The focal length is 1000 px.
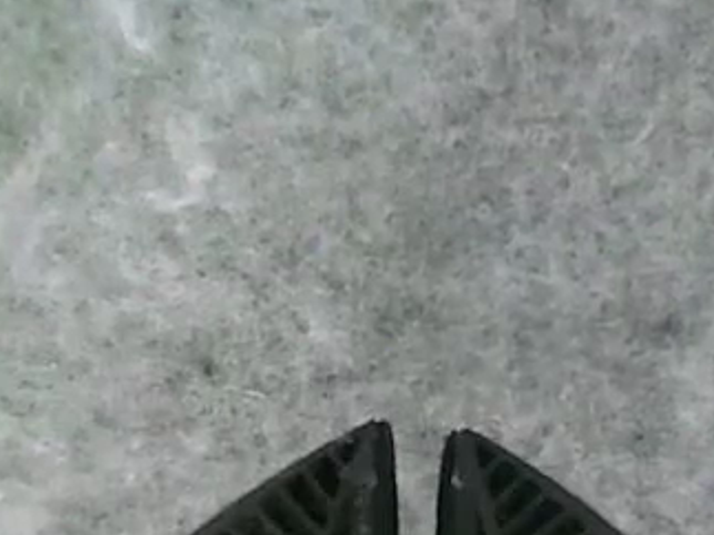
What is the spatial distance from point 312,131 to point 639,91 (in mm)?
47

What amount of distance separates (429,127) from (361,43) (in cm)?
1.5

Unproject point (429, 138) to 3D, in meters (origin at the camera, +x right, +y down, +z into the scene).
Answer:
(0.010, -0.018, 0.142)

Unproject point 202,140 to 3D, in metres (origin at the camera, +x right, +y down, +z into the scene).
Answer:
(-0.022, -0.018, 0.145)

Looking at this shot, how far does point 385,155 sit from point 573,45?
1.20 inches

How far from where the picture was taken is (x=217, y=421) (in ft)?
0.489

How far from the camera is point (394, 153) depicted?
14.3cm

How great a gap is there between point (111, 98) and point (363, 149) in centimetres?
3.6

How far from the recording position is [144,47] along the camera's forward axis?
145 millimetres

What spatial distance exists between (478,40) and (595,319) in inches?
1.69

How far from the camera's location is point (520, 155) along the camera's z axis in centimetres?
14.1

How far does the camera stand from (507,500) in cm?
11.1

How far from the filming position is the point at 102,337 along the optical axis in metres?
0.150

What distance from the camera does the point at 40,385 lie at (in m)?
0.151

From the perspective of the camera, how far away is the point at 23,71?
0.482ft

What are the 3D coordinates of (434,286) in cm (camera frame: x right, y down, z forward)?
(1.1, 0.3, 14.4)

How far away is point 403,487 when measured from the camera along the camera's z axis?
0.483 feet
